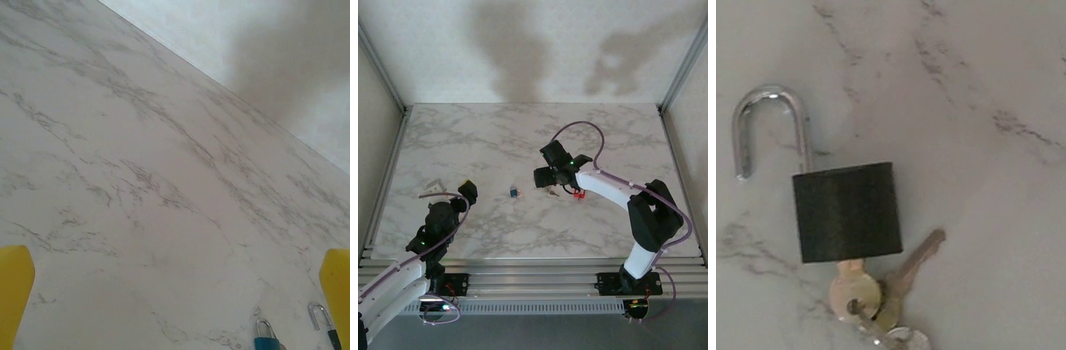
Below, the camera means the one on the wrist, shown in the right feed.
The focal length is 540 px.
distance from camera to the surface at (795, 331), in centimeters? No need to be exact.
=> Roughly 18 centimeters from the viewpoint.
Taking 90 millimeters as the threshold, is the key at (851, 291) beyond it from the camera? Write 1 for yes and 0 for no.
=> 1
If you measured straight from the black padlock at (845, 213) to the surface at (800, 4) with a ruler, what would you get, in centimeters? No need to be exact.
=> Around 7 centimeters, point to point.
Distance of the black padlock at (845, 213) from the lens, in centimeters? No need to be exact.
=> Its depth is about 16 centimeters.
